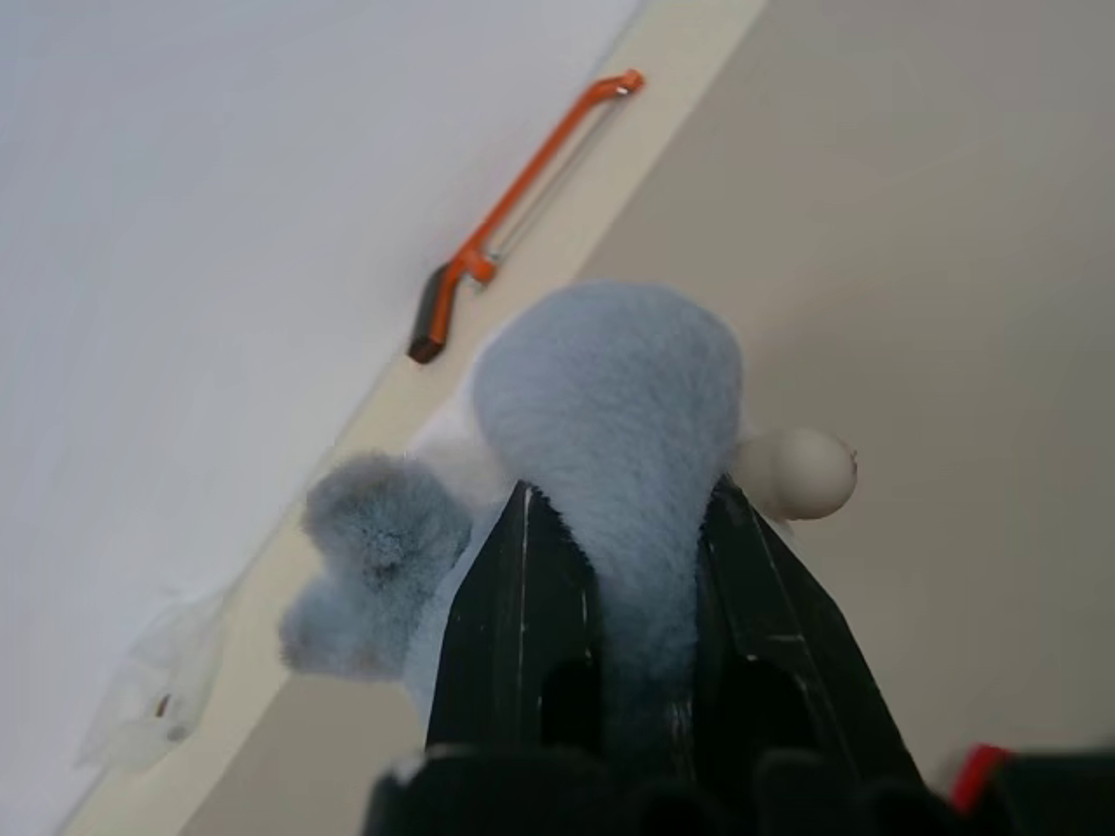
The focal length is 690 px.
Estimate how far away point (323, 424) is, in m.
0.58
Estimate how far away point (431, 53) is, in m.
0.48
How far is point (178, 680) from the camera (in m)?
0.56
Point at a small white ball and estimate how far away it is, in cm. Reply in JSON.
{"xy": [798, 472], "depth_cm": 9.1}
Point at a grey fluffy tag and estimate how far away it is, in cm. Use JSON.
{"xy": [610, 391], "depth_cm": 8.1}
